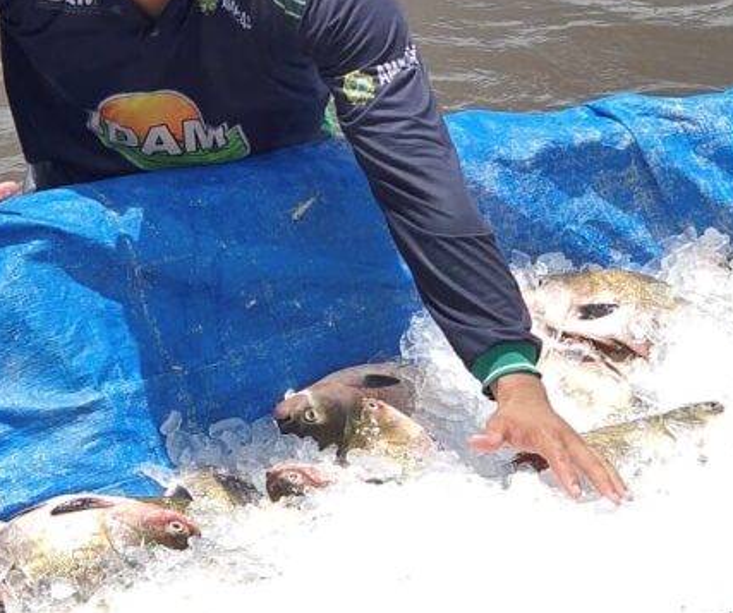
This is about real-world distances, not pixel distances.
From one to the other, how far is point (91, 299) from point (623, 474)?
1.43m

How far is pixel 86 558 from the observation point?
158 inches

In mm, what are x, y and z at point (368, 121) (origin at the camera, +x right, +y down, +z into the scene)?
(4, -439, 4231)

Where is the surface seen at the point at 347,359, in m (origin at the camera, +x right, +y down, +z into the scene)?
(-0.05, 0.15, 4.97)

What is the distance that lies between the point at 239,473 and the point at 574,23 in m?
3.95

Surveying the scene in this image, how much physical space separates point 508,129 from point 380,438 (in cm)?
115

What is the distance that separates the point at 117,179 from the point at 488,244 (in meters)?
1.08

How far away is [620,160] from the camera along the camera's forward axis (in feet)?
17.3

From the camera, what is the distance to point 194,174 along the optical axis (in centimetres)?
472

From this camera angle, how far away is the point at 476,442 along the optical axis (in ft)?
13.5

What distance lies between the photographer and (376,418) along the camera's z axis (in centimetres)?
453

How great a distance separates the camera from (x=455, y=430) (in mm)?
4713

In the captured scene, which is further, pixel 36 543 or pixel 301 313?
pixel 301 313

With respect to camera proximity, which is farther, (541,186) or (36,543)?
(541,186)

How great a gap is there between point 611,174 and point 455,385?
0.89m

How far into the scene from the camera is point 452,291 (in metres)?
4.16

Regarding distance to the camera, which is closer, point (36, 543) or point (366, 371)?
point (36, 543)

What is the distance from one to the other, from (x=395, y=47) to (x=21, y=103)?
3.72 feet

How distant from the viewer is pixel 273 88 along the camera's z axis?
15.1ft

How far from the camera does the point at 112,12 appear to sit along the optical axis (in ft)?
14.2

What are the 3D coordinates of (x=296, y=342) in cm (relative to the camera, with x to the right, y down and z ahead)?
(-19, 10, 487)
